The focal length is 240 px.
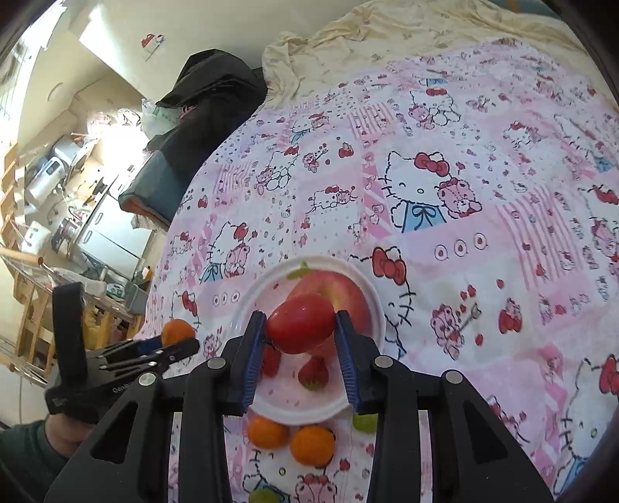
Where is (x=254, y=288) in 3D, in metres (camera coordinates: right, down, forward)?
(-0.062, 0.042, 0.319)

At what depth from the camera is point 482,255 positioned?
0.591 ft

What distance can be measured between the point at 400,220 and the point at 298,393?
0.734 feet

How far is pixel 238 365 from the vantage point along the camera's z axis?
75 millimetres

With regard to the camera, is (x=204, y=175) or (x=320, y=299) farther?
(x=204, y=175)

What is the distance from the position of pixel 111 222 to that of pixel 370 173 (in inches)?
106.90

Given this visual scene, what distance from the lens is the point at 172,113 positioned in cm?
89.9

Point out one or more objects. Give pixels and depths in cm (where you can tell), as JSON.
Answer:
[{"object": "black garment", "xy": [217, 89], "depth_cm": 84.6}, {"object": "crumpled cream blanket", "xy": [387, 35]}]

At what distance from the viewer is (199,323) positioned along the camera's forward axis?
0.364 meters

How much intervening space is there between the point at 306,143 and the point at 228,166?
0.210 meters

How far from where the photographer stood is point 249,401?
68 millimetres

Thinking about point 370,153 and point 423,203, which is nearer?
point 423,203

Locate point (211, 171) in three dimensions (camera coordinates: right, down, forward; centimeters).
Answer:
(-21.5, -20.7, 52.5)

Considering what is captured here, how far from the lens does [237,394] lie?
6.3cm

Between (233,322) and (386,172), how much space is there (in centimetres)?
28.6

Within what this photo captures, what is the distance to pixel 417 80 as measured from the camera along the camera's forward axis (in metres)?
0.361

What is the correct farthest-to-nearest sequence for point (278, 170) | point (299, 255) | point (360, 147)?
point (278, 170) > point (360, 147) > point (299, 255)

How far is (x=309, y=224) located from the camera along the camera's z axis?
33.0cm
